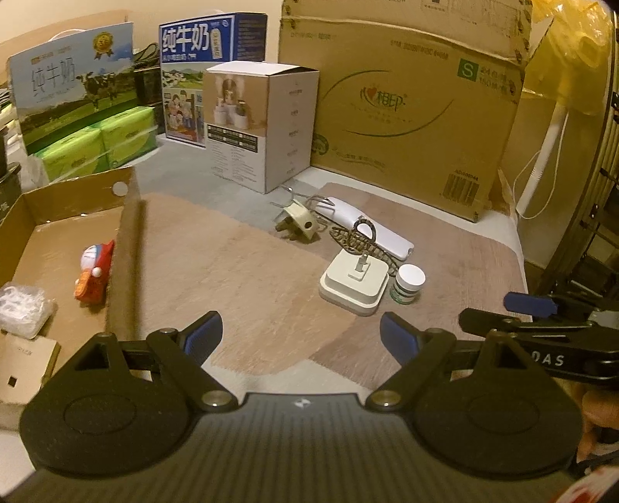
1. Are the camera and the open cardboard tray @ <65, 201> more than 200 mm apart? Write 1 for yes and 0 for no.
1
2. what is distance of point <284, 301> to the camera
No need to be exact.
286 mm.
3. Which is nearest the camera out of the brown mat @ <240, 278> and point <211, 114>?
The brown mat @ <240, 278>.
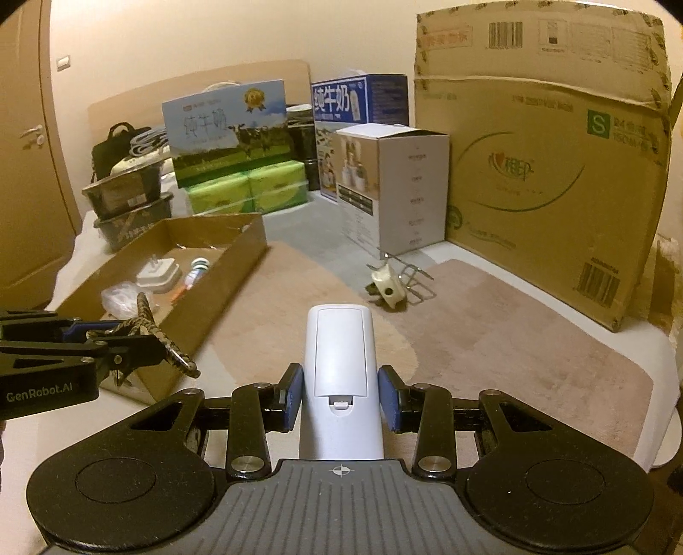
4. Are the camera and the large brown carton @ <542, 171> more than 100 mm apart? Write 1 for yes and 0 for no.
1
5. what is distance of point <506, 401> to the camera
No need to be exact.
80 mm.
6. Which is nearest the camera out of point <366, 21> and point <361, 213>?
Point <361, 213>.
